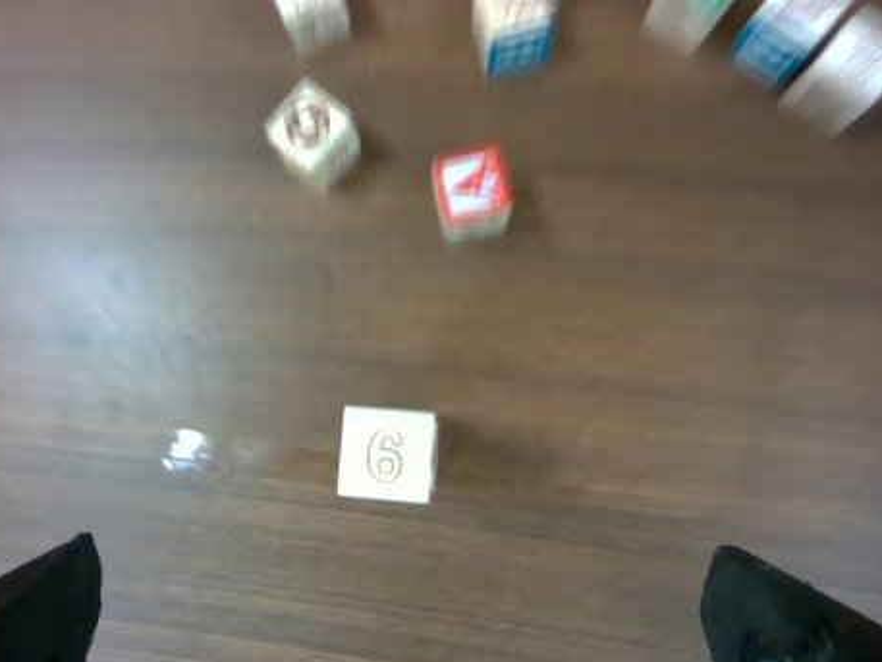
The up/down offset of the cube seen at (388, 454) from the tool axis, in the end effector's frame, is 4.6cm down.
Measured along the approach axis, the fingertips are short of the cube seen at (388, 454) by 9.9cm.
